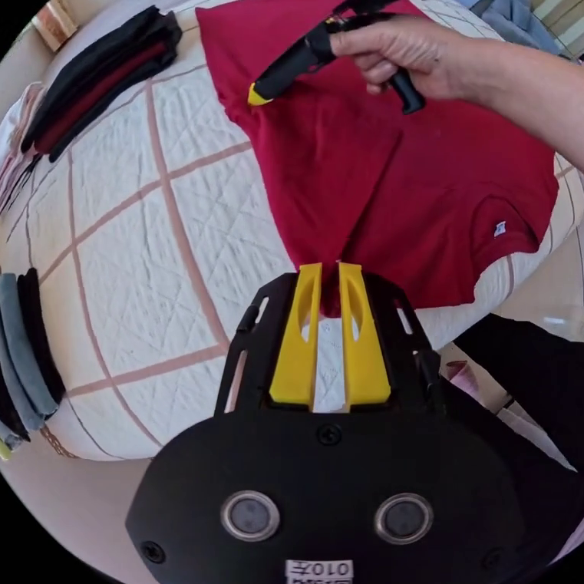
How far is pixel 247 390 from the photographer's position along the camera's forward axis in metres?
0.068

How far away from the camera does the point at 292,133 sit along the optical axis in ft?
0.587

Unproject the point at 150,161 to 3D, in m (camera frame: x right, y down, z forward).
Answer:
(-0.177, -0.150, 0.199)

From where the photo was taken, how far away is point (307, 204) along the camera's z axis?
185mm

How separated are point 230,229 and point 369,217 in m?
0.135

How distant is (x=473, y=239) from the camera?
0.186 metres

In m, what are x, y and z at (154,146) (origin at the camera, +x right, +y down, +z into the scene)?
(-0.178, -0.171, 0.198)

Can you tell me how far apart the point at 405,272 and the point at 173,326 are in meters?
0.240

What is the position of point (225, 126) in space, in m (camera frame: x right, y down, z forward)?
(-0.083, -0.185, 0.194)

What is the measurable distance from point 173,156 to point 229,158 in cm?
7.2

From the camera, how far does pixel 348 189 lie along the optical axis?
18.5cm

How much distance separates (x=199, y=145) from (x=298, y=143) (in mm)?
115

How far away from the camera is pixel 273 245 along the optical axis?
19.9 centimetres

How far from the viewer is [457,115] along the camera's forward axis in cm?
17.1

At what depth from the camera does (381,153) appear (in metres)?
0.181

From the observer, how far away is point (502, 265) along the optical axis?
19.5 centimetres

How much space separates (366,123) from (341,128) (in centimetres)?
3.3

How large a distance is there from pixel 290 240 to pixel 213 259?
7.8 cm
